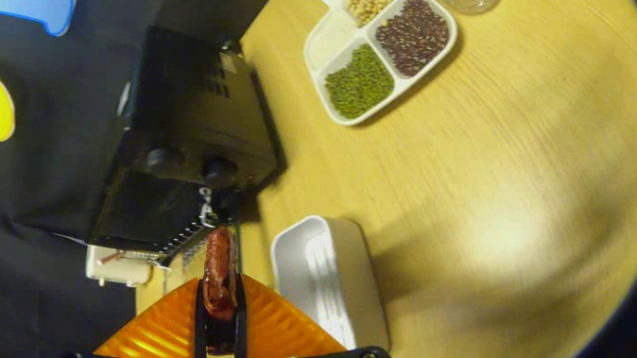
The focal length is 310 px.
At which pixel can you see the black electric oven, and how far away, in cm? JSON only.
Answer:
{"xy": [189, 137], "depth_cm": 25.9}

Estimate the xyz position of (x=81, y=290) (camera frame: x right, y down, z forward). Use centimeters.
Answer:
(-89.3, 55.9, 87.3)

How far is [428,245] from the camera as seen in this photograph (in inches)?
8.18

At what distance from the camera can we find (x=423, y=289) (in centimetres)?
20.0

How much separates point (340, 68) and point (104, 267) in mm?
669

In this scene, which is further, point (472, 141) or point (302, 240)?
point (302, 240)

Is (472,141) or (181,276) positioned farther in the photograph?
(181,276)

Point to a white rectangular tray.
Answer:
[331, 279]

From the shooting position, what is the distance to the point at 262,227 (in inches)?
14.40

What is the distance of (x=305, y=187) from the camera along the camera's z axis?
0.321 metres

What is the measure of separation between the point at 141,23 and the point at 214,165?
356mm

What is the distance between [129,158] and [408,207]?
0.258m

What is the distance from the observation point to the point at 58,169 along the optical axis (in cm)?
59.6

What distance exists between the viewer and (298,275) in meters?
0.255

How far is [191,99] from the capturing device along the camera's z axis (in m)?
0.288

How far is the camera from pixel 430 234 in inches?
8.22

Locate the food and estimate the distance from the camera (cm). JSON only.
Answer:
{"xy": [219, 264], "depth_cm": 10.8}

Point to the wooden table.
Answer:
(487,184)

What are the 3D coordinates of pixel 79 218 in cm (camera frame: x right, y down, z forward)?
(-73.2, 16.6, 73.1)

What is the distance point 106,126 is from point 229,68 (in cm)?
39.6

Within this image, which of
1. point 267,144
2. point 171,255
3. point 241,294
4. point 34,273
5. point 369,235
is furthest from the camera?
point 34,273
